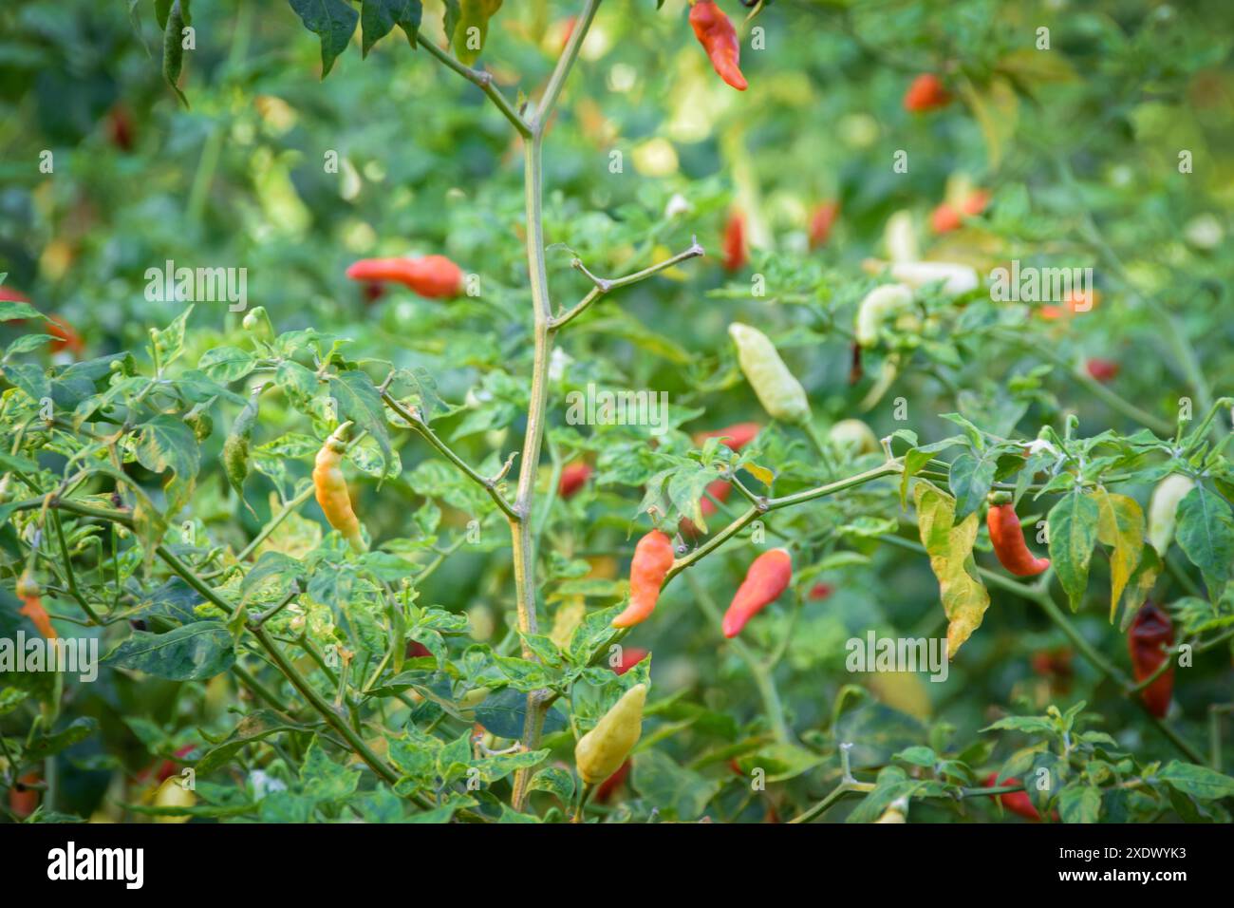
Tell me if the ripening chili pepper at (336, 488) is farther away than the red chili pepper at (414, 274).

no

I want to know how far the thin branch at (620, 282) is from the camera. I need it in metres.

~0.596 m

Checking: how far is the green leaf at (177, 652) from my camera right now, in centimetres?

~58.1 cm

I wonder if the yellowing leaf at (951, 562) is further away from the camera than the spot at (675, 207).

no

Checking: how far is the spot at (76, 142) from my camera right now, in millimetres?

~1072 mm

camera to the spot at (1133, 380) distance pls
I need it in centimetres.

~98.6 cm

